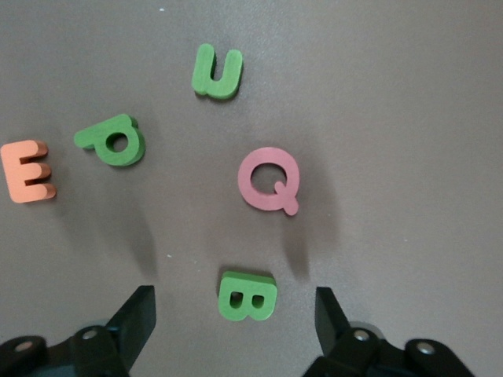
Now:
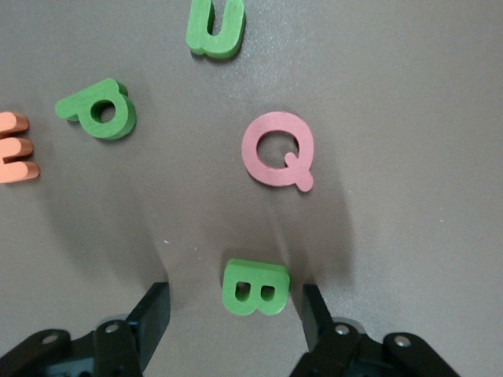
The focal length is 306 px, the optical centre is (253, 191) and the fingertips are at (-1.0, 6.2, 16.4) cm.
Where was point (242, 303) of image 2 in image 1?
[235, 310]
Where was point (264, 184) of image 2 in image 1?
[256, 208]
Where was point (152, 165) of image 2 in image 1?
[158, 189]
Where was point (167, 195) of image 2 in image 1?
[171, 215]
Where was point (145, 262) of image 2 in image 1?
[149, 274]
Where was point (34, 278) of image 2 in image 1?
[47, 285]
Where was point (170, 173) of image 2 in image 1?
[174, 196]
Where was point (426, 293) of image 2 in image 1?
[392, 301]
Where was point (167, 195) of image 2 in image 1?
[170, 215]
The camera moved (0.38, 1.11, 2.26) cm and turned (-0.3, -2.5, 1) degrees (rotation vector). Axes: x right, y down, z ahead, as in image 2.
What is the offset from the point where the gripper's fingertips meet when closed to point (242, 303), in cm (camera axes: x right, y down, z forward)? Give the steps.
Same point in image 1: (235, 310)
Lens distortion: small
Corrected for the turn = (235, 310) rotated by (0.3, 2.5, -1) degrees = (250, 308)
Disparity in x = 250 − 242 = 8 px, too small to triangulate
Depth by eye ≈ 14.4 cm
Right of the camera = (x − centre x) × depth / focal length = (242 − 253) × 14.4 / 306 = -0.5 cm
Down from the camera = (y − centre y) × depth / focal length = (303 − 191) × 14.4 / 306 = 5.3 cm
Offset = (right, down, depth) − fingertips = (-0.5, 5.3, 14.4) − (-1.0, 6.2, 16.4) = (0.5, -0.9, -2.0) cm
Between the fingers? maybe
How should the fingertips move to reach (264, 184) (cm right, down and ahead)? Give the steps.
Same point in image 1: (256, 208)
Lens distortion: small
Corrected for the turn = (256, 208) rotated by (0.3, 2.5, -1) degrees = (270, 206)
Disparity in y = 206 − 184 = 22 px
Pixels from centre = 206 − 191 = 15 px
Depth = (focal length × move down − pixels from centre × move ahead) / disparity = (306 × 1.11 − 15 × 2.26) / 22 = (339.66 − 33.9) / 22 = 305.76 / 22 = 13.9 cm
Right of the camera = (x − centre x) × depth / focal length = (264 − 253) × 13.9 / 306 = 0.5 cm
Down from the camera = (y − centre y) × depth / focal length = (184 − 191) × 13.9 / 306 = -0.3 cm
Offset = (right, down, depth) − fingertips = (0.5, -0.3, 13.9) − (-1.0, 6.2, 16.4) = (1.5, -6.5, -2.5) cm
Between the fingers? no
